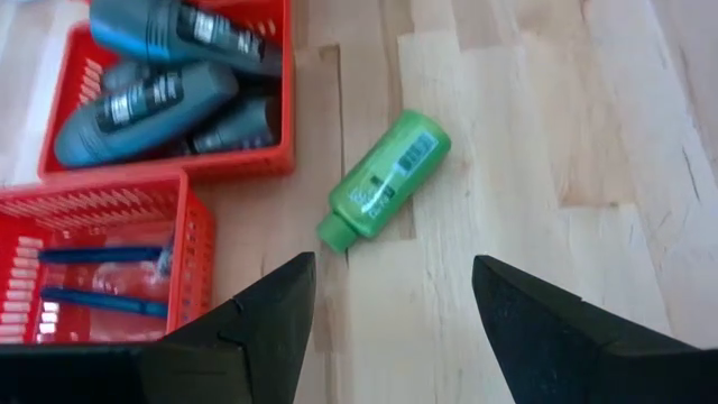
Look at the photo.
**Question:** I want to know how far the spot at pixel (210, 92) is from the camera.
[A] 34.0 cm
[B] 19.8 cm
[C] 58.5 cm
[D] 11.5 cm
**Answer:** [B]

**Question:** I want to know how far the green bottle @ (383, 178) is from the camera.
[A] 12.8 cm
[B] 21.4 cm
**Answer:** [B]

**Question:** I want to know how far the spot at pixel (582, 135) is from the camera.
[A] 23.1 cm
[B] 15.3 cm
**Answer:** [A]

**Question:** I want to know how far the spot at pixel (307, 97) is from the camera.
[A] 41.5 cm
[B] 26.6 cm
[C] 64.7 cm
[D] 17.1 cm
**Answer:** [B]

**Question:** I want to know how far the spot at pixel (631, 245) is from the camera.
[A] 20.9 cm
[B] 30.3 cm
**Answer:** [A]

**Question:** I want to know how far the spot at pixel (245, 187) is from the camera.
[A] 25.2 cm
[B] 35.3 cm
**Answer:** [A]

